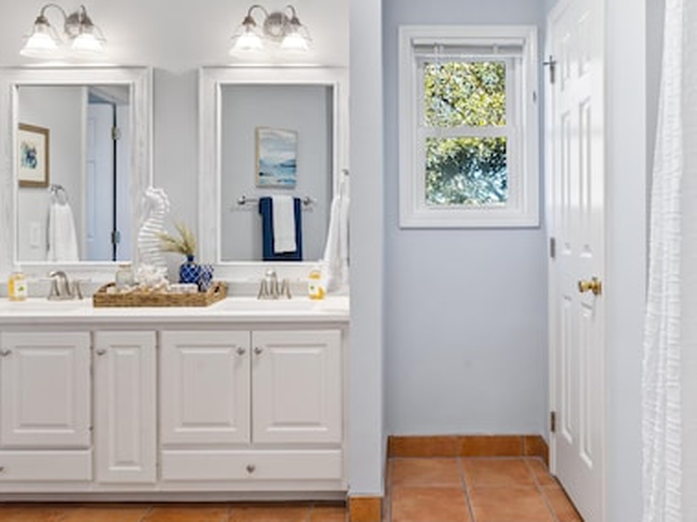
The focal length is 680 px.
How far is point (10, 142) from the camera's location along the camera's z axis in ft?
11.7

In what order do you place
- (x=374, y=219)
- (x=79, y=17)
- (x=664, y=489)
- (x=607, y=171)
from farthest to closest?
(x=79, y=17), (x=374, y=219), (x=607, y=171), (x=664, y=489)

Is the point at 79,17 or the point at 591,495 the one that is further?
the point at 79,17

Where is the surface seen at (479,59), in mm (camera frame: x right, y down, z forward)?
(682, -1050, 3446)

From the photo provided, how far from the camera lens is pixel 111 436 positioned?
2.95 meters

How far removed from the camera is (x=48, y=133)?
140 inches

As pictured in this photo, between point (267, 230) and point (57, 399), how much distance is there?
1192mm

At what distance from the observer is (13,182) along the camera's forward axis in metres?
3.57

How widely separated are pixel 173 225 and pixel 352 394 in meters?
1.37

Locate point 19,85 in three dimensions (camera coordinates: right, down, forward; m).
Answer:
(-1.66, -0.90, 3.55)

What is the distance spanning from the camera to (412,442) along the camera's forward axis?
138 inches

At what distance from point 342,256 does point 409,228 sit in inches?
14.8

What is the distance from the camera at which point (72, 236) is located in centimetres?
357

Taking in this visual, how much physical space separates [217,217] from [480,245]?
4.41 ft

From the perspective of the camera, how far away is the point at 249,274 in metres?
3.49

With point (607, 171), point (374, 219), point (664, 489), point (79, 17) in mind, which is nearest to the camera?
point (664, 489)

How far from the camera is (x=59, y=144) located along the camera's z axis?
11.7ft

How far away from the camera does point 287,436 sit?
9.48 ft

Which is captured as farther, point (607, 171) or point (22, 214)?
point (22, 214)

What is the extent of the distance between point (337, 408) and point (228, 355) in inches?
19.8

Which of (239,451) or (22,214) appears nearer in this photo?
(239,451)

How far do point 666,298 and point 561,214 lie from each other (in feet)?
5.56

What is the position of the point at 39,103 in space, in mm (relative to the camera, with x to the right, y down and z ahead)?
(-1564, -806, 3558)
